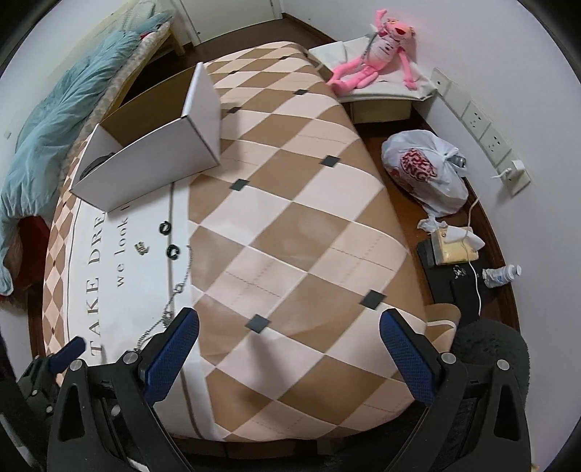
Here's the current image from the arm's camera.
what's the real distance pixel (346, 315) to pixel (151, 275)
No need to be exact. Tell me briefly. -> Close to 7 in.
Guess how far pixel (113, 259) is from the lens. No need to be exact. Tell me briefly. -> Roughly 8 in.
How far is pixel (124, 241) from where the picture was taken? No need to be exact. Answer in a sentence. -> That's 8 in.
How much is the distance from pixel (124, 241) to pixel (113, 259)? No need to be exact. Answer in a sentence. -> I'd say 1 in.
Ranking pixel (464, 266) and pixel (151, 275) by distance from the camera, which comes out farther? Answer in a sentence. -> It would be pixel (464, 266).
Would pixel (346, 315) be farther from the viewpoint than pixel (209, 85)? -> no
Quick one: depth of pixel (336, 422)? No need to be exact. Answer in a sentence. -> Its depth is about 5 in.
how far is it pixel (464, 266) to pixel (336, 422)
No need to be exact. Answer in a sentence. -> I get 24 in.
